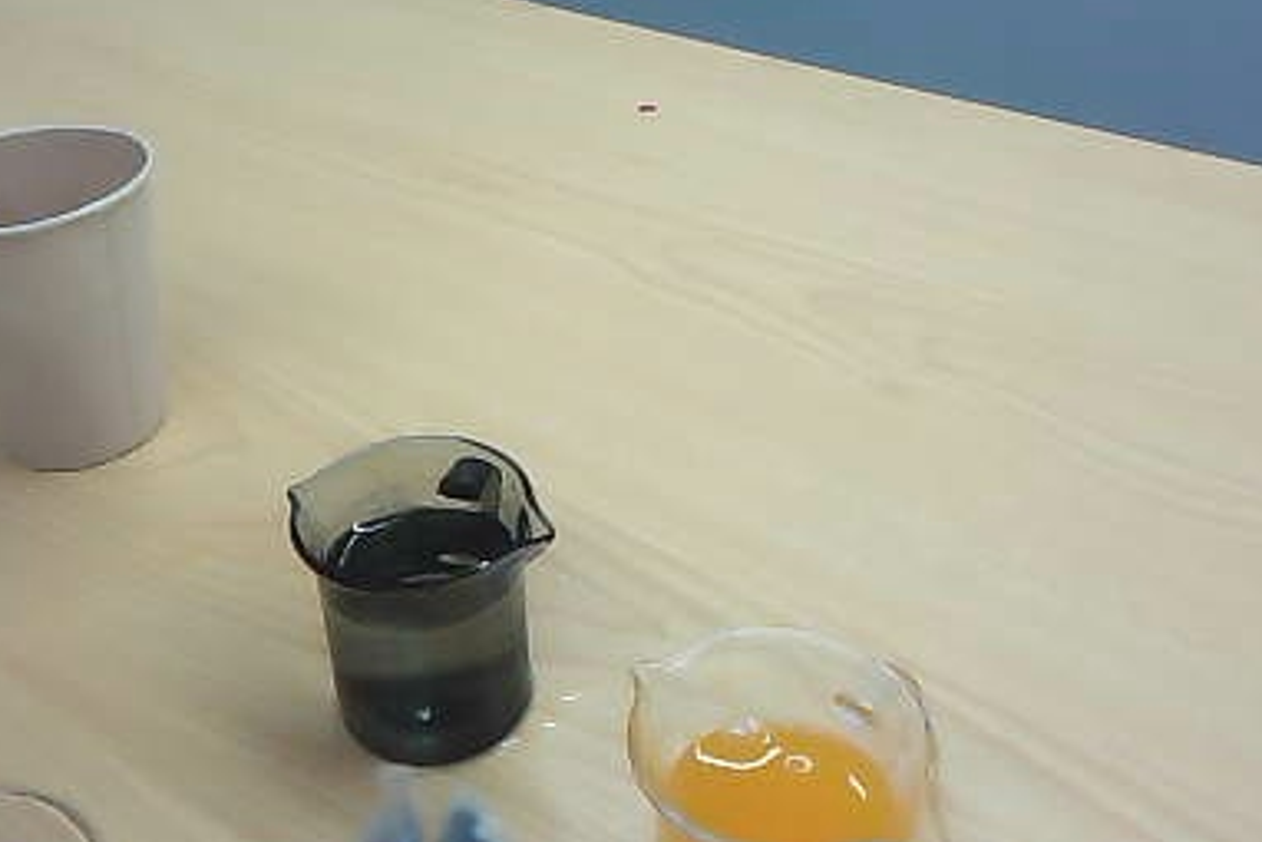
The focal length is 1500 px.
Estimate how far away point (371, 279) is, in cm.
58.3
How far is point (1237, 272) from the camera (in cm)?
55.7
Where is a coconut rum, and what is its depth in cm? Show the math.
Position in the image: (431, 556)
Endpoints: (415, 510), (440, 760)
Size in the image = sqrt((440 - 415)^2 + (760 - 510)^2) = 251 px
Real size ≈ 6.1 cm
Depth = focal length * real size / size in the image = 1500 * 6.1 / 251 = 36.5 cm
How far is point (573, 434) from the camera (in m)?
0.489
